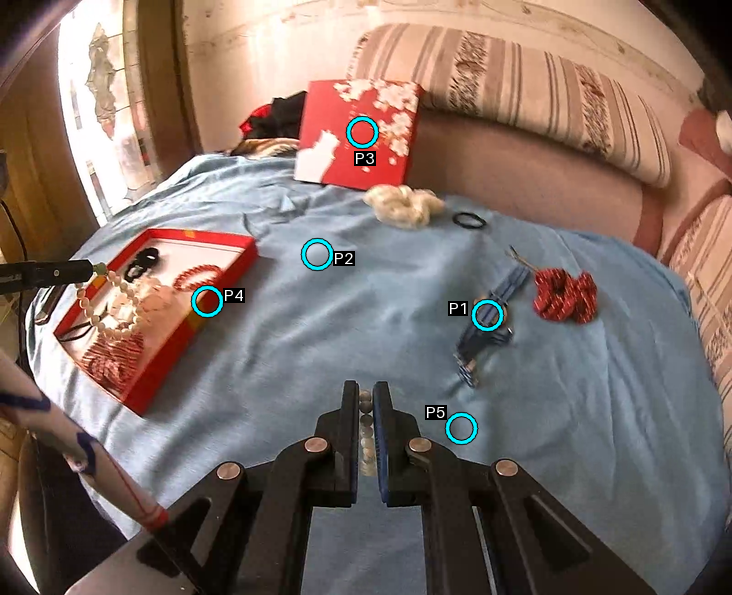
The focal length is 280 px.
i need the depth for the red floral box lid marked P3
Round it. 0.45 m
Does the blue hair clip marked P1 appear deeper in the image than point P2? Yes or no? no
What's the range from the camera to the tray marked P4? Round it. 0.28 m
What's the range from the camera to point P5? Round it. 0.21 m
